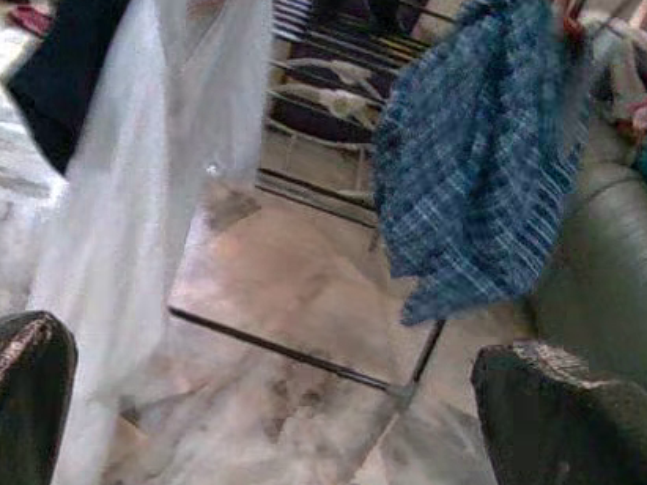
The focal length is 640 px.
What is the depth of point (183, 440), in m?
1.07
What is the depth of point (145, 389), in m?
1.13
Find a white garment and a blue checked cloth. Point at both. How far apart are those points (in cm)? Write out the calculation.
White garment: pixel (150, 174), depth ≈ 50.8 cm
Blue checked cloth: pixel (473, 142), depth ≈ 58.9 cm
Offset in the image plane ≈ 29.3 cm
Depth offset = 58.9 − 50.8 = 8.1 cm
Straight-line distance = √(offset in the image plane² + depth offset²) = √(29.3² + 8.1²) = 30.4 cm
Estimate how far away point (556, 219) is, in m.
0.62
